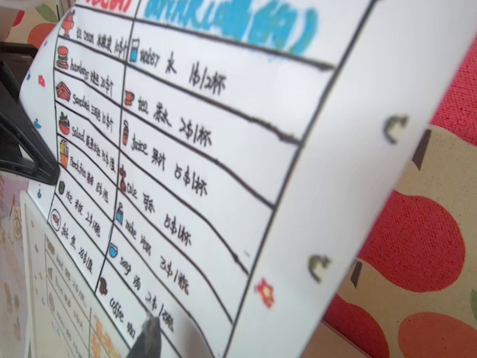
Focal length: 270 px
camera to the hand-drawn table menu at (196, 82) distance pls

approx. 8.7 cm

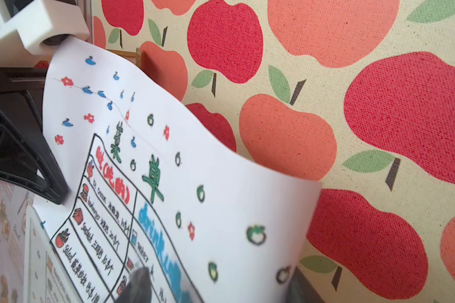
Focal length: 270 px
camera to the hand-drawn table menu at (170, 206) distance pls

approx. 13.2 cm

